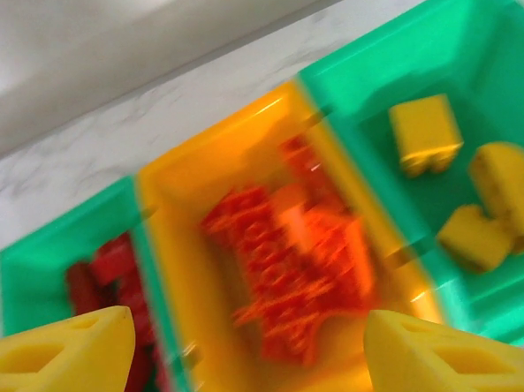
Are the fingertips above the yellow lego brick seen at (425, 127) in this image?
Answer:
no
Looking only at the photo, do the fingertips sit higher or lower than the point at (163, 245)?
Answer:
lower
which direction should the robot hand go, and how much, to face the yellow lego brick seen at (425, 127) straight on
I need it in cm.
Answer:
right 11.2 cm, up 1.7 cm
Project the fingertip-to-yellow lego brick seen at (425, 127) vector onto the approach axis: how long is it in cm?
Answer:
15.0 cm
